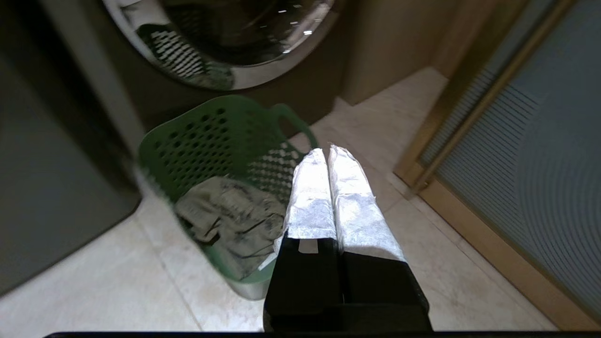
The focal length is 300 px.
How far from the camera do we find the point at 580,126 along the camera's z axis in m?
0.545

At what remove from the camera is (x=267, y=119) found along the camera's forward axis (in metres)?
0.686

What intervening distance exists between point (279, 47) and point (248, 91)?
0.417ft

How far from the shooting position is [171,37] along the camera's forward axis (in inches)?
20.36

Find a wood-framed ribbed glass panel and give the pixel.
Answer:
(530, 150)

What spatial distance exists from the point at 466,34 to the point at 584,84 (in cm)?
82.3

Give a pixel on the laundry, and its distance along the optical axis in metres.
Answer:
(232, 220), 0.775 metres

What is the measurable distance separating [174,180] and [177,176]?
1.3 cm

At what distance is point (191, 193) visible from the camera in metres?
0.807

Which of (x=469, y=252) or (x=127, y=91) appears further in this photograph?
(x=469, y=252)

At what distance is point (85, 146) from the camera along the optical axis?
607 millimetres

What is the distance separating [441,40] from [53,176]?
141.9 centimetres

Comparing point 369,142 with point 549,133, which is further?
point 369,142

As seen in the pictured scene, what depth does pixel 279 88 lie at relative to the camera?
0.822m

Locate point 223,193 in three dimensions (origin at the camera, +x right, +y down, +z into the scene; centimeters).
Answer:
(-19.8, 6.1, 76.5)

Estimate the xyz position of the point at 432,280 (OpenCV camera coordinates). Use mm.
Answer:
(364, 311, 836)

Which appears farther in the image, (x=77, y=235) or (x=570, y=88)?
(x=77, y=235)

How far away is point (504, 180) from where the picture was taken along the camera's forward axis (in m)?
0.720

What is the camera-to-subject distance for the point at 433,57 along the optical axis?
137.8cm
